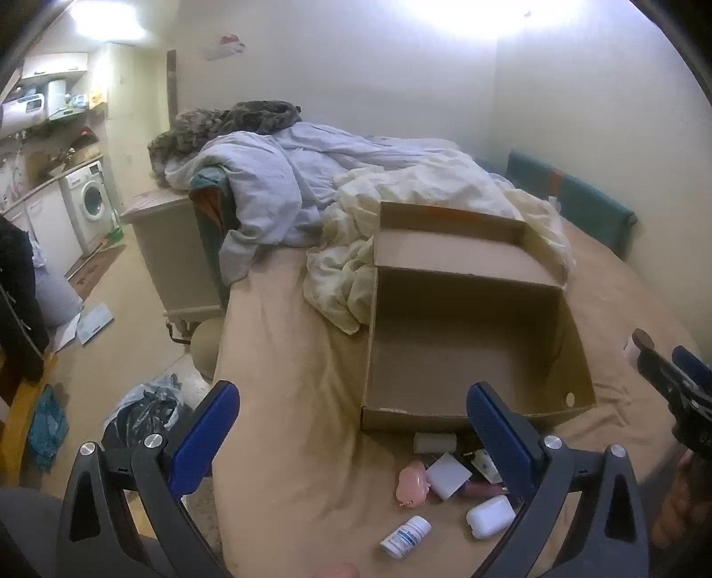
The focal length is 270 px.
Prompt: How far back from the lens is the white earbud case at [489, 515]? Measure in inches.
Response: About 7.7 inches from the camera.

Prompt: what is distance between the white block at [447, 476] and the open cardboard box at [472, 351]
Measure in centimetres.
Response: Straight line: 19.6 centimetres.

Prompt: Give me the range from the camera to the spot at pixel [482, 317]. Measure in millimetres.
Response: It's 389 millimetres away.

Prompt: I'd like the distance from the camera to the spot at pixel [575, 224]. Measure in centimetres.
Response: I'd say 98.1 centimetres.

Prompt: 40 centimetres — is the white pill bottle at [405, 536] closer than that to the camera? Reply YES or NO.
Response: YES

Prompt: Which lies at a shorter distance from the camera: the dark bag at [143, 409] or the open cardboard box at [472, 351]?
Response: the open cardboard box

